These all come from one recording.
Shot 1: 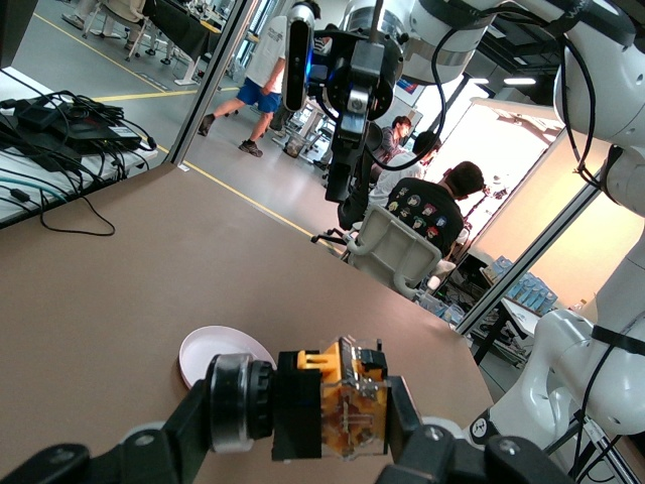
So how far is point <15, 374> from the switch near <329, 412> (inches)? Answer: 22.0 in
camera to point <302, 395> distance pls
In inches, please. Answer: 5.4 in
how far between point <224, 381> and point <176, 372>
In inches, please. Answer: 22.7 in
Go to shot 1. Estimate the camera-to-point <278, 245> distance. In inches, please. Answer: 49.9 in
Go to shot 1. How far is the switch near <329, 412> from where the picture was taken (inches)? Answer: 5.5 in
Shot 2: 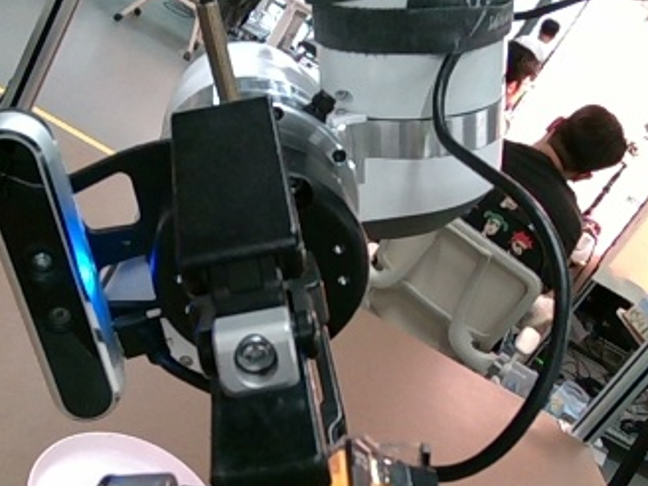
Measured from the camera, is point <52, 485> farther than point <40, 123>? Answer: Yep
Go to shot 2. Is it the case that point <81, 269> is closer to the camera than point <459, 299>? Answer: Yep
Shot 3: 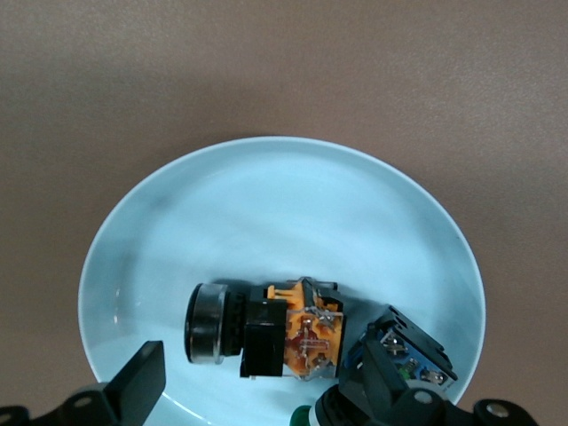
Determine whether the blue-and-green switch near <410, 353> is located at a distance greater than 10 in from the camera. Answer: Nope
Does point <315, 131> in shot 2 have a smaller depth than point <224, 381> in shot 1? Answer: Nope
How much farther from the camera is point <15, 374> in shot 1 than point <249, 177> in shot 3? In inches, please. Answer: 14.0 in
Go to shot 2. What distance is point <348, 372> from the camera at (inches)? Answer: 47.4 in
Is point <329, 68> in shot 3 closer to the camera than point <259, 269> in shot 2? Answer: Yep
